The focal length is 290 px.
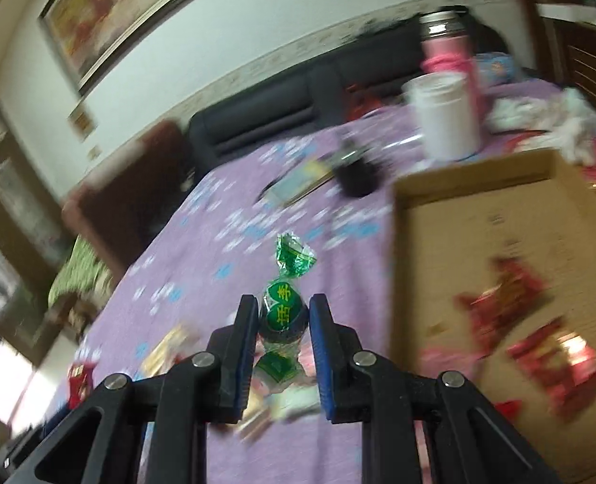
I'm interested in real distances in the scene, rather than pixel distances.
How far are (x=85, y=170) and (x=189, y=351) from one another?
2.864 m

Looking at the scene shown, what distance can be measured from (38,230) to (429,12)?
3.867 m

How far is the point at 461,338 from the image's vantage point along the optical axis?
0.605 feet

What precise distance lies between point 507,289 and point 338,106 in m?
1.291

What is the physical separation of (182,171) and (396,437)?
1866 mm

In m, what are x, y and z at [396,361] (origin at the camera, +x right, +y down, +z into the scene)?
(0.069, 0.083, 0.184)

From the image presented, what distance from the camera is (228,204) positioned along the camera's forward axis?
559 millimetres

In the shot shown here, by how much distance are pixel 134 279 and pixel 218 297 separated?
0.770 ft

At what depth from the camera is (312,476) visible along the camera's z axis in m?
0.156

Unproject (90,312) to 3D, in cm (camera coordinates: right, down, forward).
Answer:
(-141.6, 51.2, 159.9)

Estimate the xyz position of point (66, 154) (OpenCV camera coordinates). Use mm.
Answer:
(-2306, -845, 2136)

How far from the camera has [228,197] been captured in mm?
579

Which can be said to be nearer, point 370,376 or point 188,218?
point 370,376

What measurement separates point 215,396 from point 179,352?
244 millimetres

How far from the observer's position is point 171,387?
6.3 cm

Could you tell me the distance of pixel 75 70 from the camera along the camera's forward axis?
152.9 cm

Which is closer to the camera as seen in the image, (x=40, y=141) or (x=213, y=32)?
(x=213, y=32)

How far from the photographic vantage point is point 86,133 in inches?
76.28

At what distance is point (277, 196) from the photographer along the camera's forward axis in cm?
48.0

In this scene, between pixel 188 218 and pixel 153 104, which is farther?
pixel 153 104

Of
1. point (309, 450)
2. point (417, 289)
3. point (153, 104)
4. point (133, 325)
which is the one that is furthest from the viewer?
point (153, 104)

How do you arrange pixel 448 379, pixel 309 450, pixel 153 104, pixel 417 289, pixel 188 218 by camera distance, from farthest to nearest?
pixel 153 104, pixel 188 218, pixel 417 289, pixel 309 450, pixel 448 379

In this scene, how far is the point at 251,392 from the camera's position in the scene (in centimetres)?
22.1
